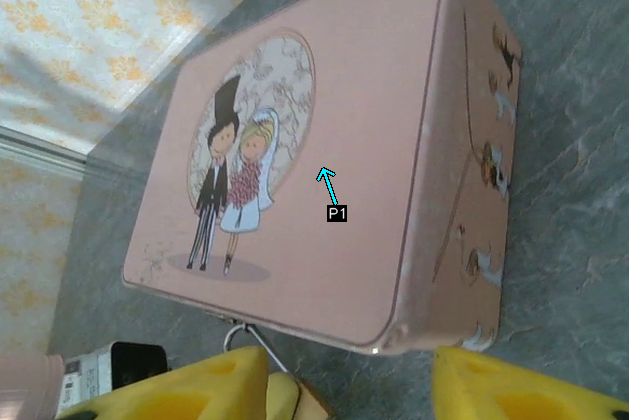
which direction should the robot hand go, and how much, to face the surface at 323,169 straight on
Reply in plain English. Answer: The planar move that aligns the end effector with the surface at 323,169 is 12 millimetres left and 6 millimetres up.
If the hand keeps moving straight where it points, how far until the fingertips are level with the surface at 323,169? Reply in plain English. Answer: Projected onto the approach axis, the distance from the fingertips to the surface at 323,169 comes to 108 millimetres.
